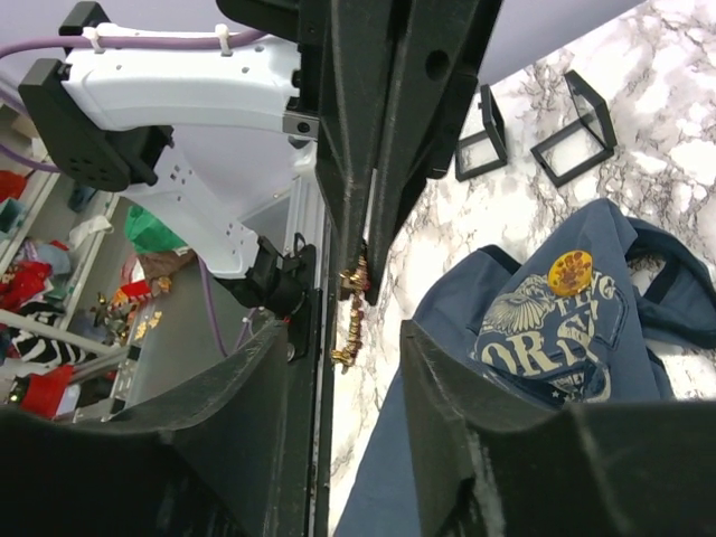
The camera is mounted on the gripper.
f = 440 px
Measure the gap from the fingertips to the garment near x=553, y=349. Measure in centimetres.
Roughly 28 cm.
